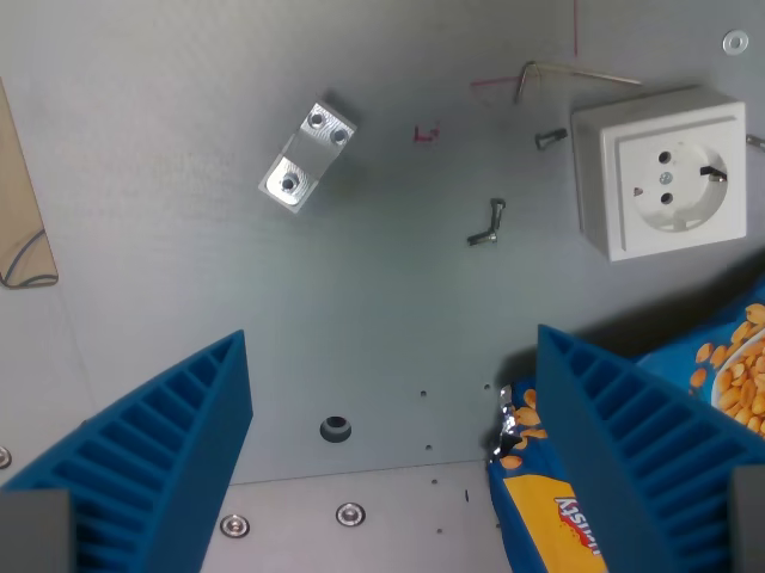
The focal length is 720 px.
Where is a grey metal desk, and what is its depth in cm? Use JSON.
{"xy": [393, 324], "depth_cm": 40.1}
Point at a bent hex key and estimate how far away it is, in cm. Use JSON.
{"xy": [607, 78], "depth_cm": 34.8}
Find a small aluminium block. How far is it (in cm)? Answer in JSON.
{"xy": [307, 156], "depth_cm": 33.5}
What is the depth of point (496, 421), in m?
0.431
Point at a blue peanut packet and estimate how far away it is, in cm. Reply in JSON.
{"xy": [718, 381], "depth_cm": 36.9}
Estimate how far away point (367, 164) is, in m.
0.363
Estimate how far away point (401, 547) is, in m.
0.466
